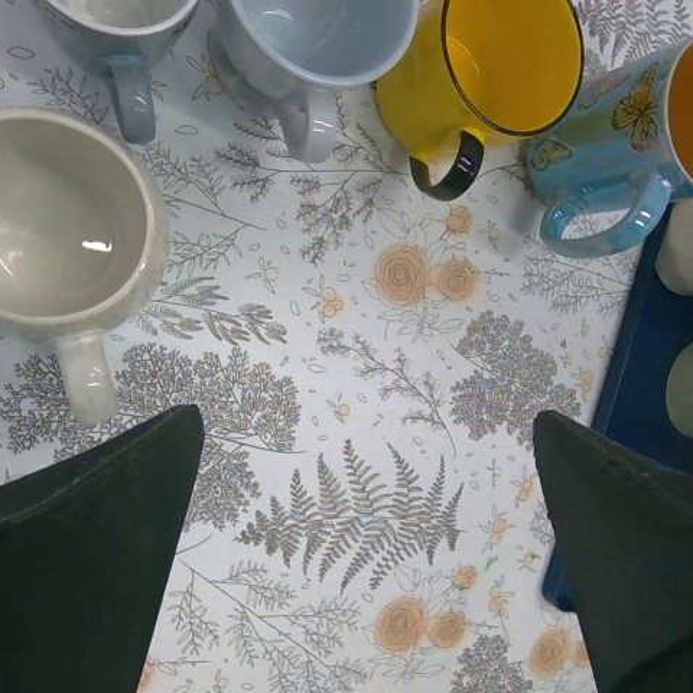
Operator question: is the blue mug at <666, 129> to the gripper's left in this view? True or false? -> False.
How far must I translate sideways so my jaws align with the handle at <83, 360>? Tell me briefly. -> 4 inches to the left.
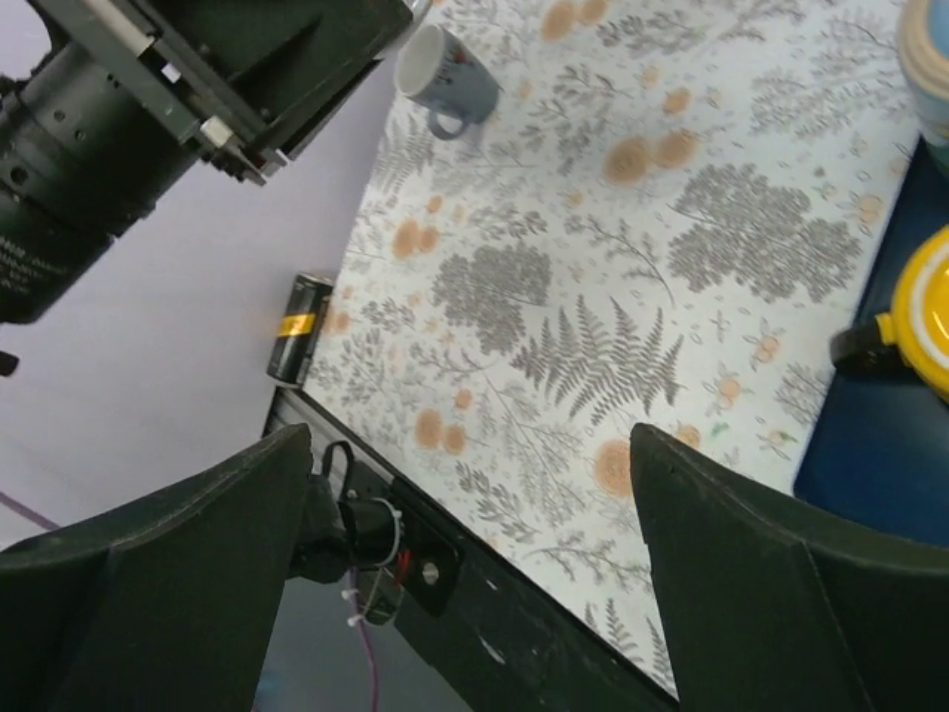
Operator question: is the yellow mug at <908, 337> to the gripper's left in this view? True or false? -> False.
How far must I translate sideways so my jaws align with the dark blue tray at <875, 467>? Tell me briefly. -> 9 inches to the right.
